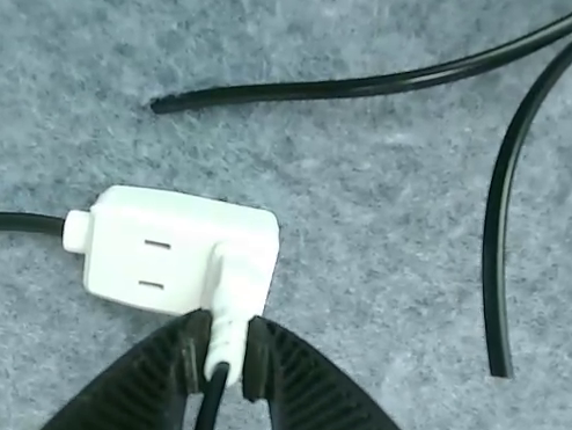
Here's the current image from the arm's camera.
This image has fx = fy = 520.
### Would you say the white outlet block @ (x=140, y=252) lies more than 20 centimetres from where the camera is? Write 1 for yes and 0 for no.
0

### From this vantage point, how far off is pixel (x=426, y=417), in centimetres?
Close to 18.6 centimetres.

### is pixel (x=138, y=211) further away than 40 centimetres from cam
Write 1 for yes and 0 for no.
0

### Pixel (x=566, y=220): less than 10 centimetres from camera? Write 1 for yes and 0 for no.
0

### Depth of pixel (x=115, y=429) from the viewer, in centimetres?
Its depth is about 8.8 centimetres.

### Depth ordering question: pixel (x=558, y=424) in front of pixel (x=81, y=427) relative to the camera? Write 1 for yes and 0 for no.
0

